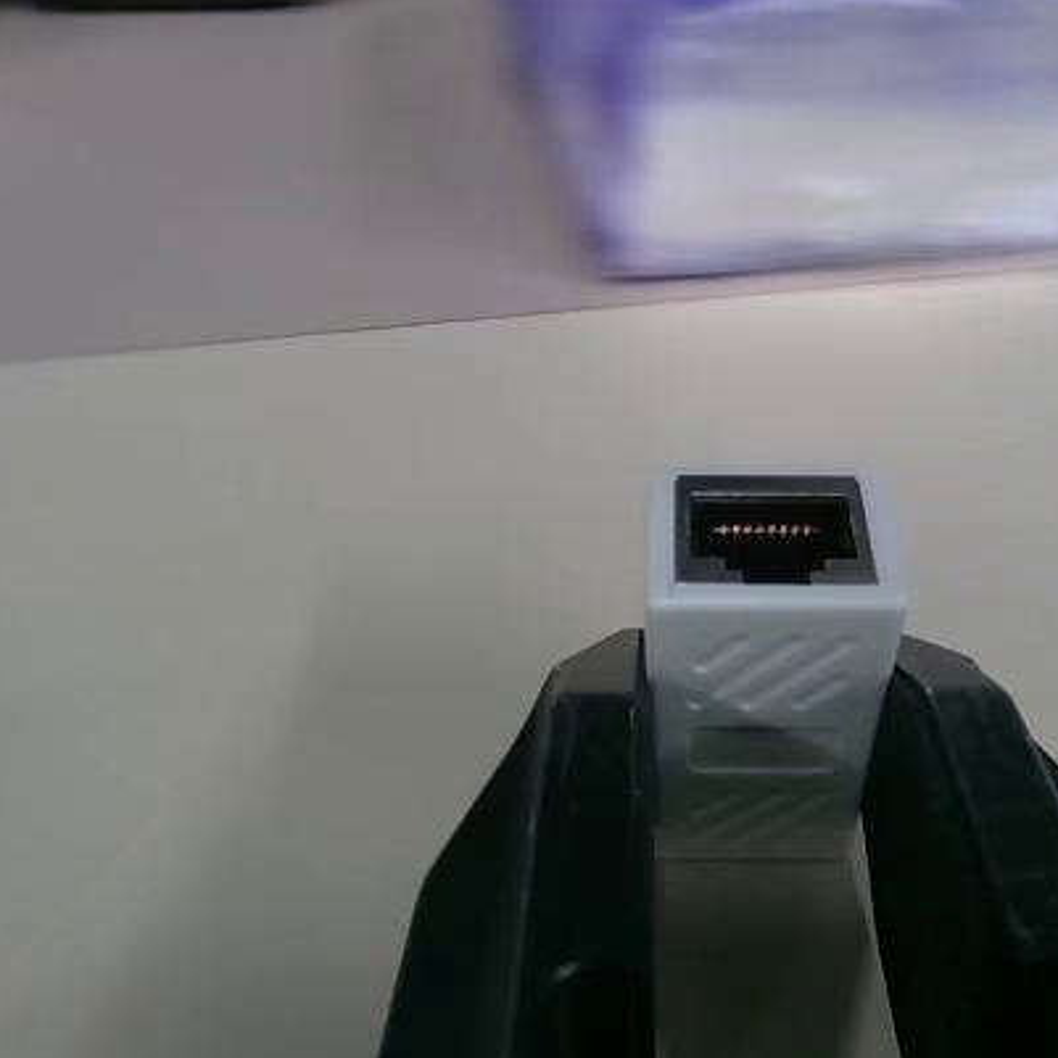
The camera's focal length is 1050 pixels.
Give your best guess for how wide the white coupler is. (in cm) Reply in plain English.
The real-world width of the white coupler is close to 1.9 cm.

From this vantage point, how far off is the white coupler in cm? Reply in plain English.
The distance from the camera to the white coupler is 8.1 cm.

